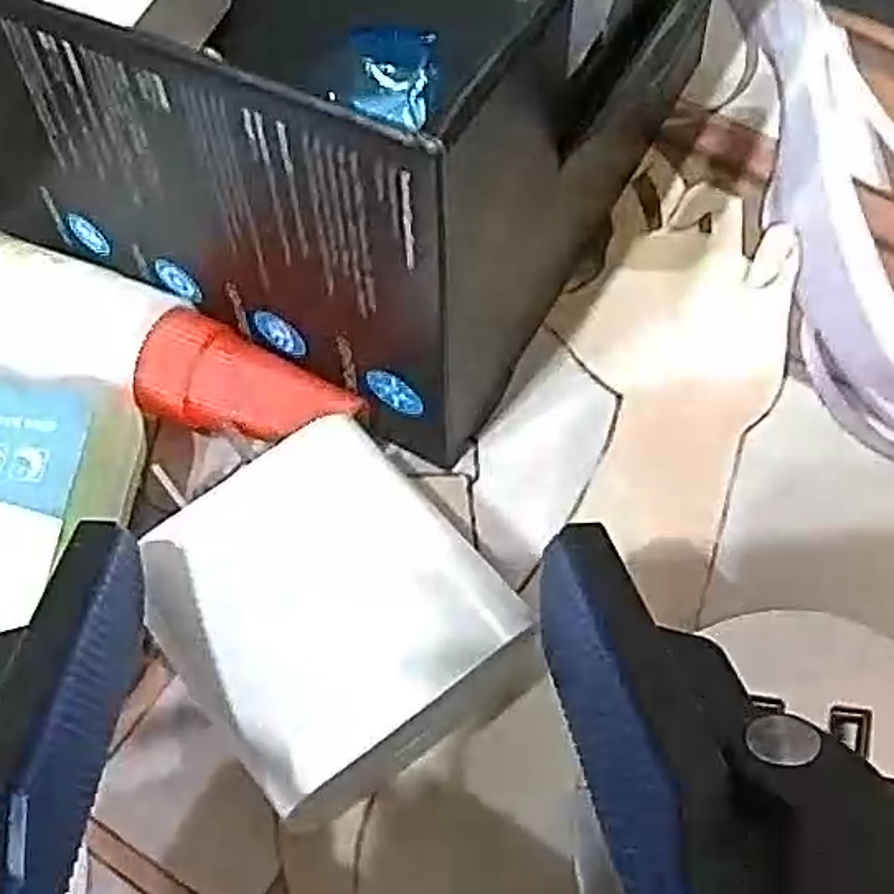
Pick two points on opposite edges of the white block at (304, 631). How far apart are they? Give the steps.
Physical size: about 3.9 cm
Edge pixels: (200, 703), (454, 531)
Size in pixels = sqrt((454 - 200)^2 + (703 - 531)^2) = 307 px
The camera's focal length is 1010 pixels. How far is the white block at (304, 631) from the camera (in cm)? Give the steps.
Depth = focal length * physical size / size in pixels = 1010 * 3.9 / 307 = 12.8 cm
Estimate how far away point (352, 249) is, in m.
0.128
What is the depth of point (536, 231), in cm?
14.8
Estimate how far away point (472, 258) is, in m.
0.129
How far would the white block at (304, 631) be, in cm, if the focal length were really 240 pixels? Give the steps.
Depth = focal length * physical size / size in pixels = 240 * 3.9 / 307 = 3.0 cm
